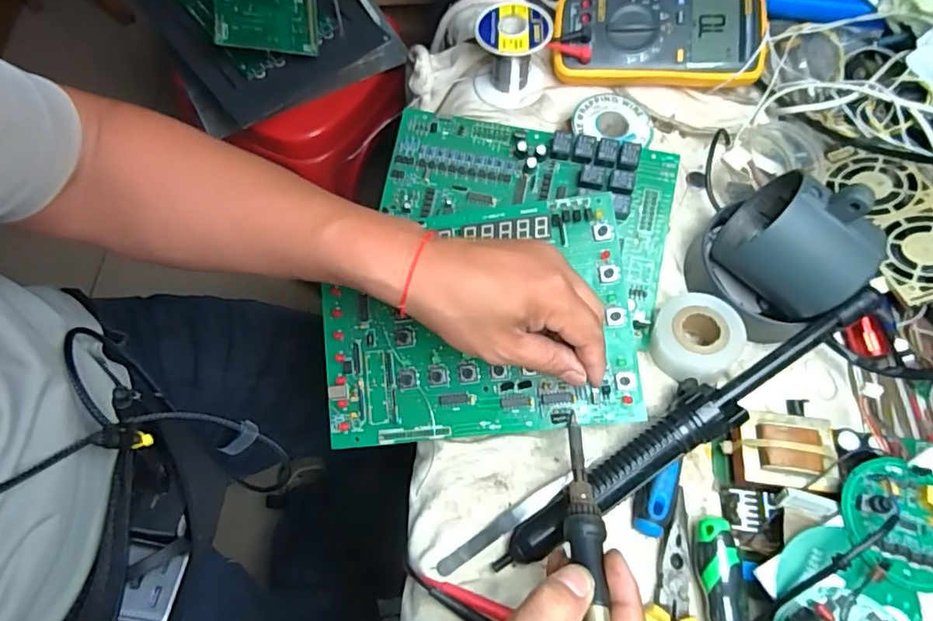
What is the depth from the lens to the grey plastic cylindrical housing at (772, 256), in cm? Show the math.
Edge pixels: (695, 292), (867, 188)
Real size parallel to the image plane ≈ 14.3 cm
Apparent size = √((867 − 695)² + (292 − 188)²) = 201 px
Focal length ≈ 550 px
Distance from the camera = focal length × real size / apparent size = 550 × 14.3 / 201 = 39.1 cm
